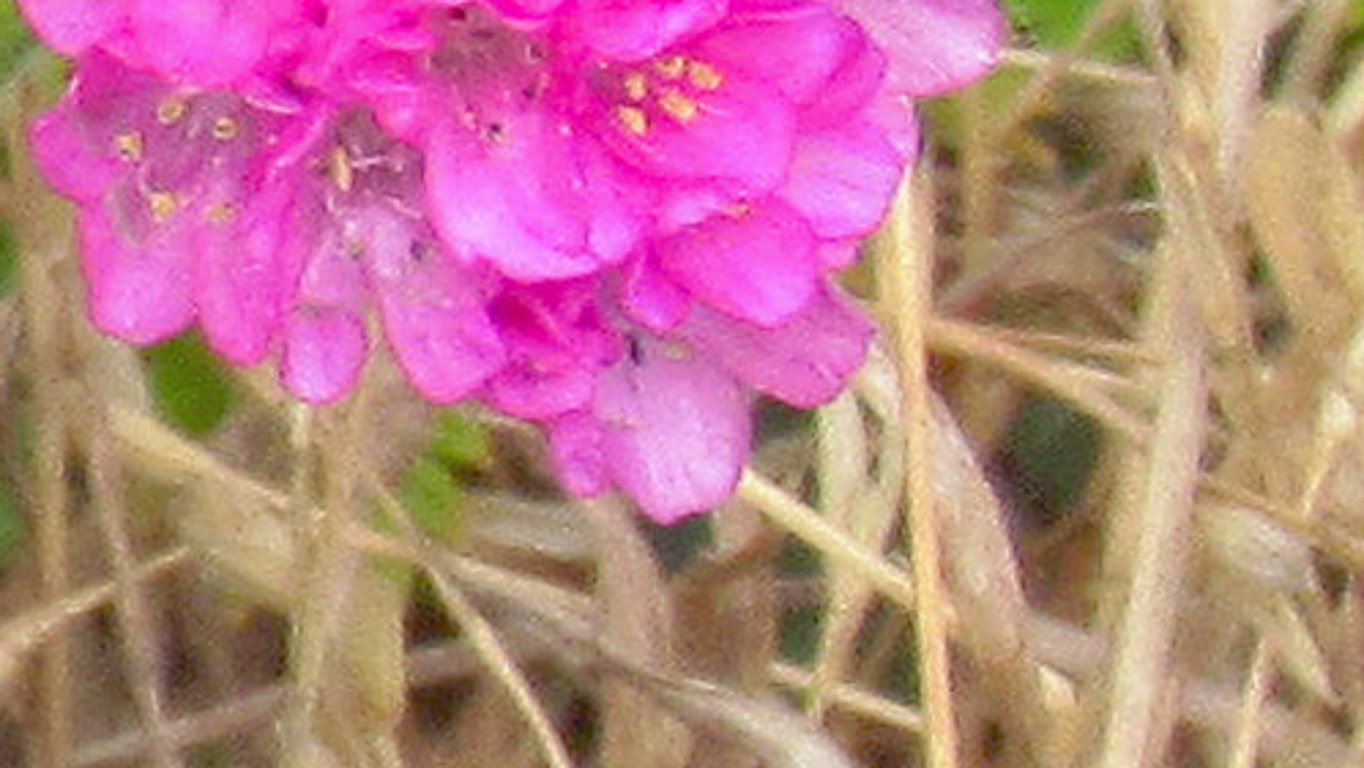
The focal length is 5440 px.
- depth at the brown dried leaf at x=979, y=567: 12.5 centimeters
- pixel x=1105, y=116 compared to pixel x=411, y=124, nearer: pixel x=411, y=124
- camera-to-pixel x=36, y=479 distance: 13.8 centimeters
